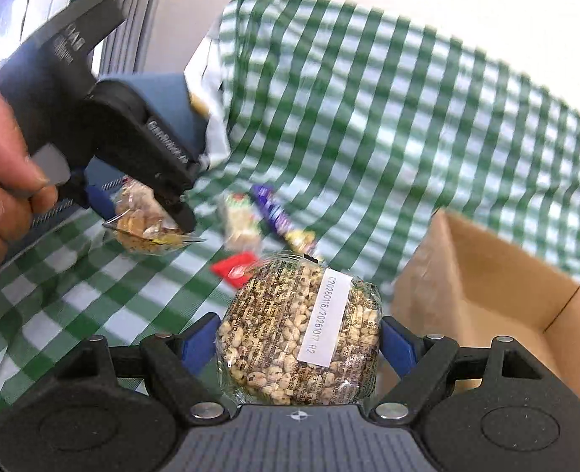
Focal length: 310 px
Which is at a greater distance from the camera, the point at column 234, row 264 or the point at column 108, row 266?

point at column 234, row 264

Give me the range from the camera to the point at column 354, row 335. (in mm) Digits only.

115

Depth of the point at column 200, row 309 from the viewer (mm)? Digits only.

301

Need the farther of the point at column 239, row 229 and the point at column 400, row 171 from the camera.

point at column 400, row 171

